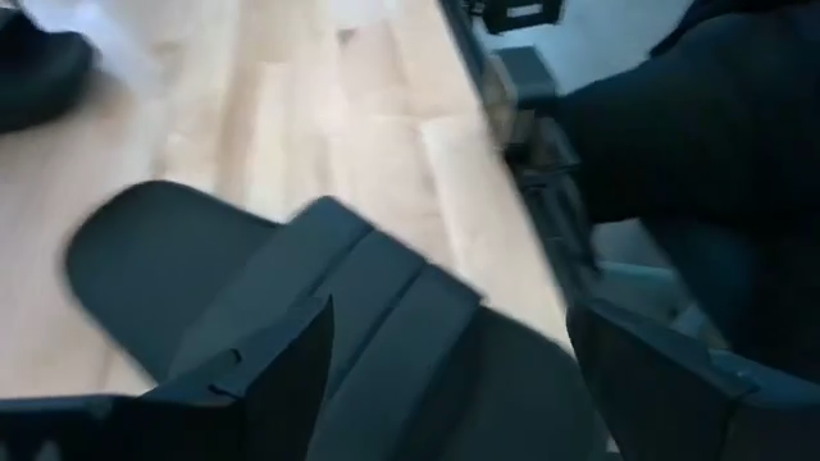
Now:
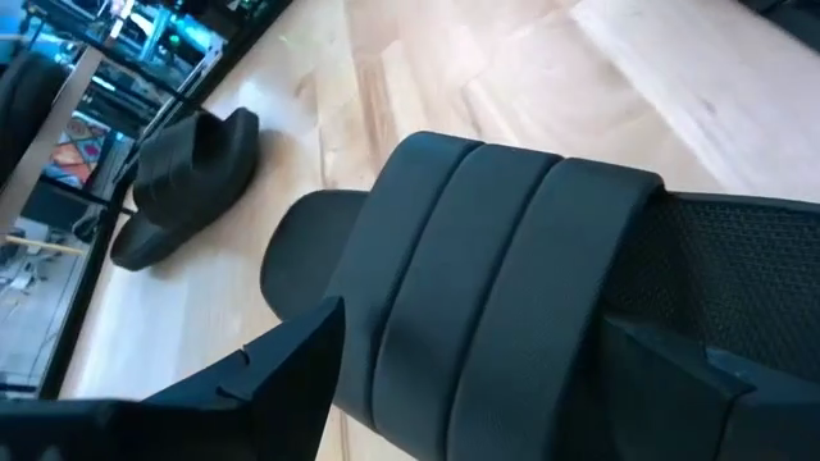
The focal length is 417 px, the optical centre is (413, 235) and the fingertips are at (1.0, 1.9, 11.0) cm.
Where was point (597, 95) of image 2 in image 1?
[415, 195]
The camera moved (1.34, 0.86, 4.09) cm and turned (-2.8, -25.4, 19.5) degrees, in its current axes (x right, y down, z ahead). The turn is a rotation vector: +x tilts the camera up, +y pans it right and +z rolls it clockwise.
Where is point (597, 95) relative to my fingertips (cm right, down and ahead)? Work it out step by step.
Match in image 1: (415, 195)
Lens distortion: small
Without the rotation = (415, 195) rotated by (2.8, 25.4, -19.5) degrees = (590, 137)
Shift in y = 137 - 95 = 42 px
Pixels from centre = 137 - 235 = -98 px
Depth = (focal length · move down - pixels from centre · move ahead) / shift = (417 · 0.86 - (-98) · 4.09) / 42 = (358.62 - (-400.82)) / 42 = 759.44 / 42 = 18.1 cm
Right of the camera = (x - centre x) · depth / focal length = (597 - 413) · 18.1 / 417 = 8.0 cm
Down from the camera = (y - centre y) · depth / focal length = (95 - 235) · 18.1 / 417 = -6.1 cm
Offset = (right, down, depth) - fingertips = (8.0, -6.1, 18.1) - (1.0, 1.9, 11.0) = (7.0, -8.0, 7.1) cm
Is that point where the fingertips would close? no
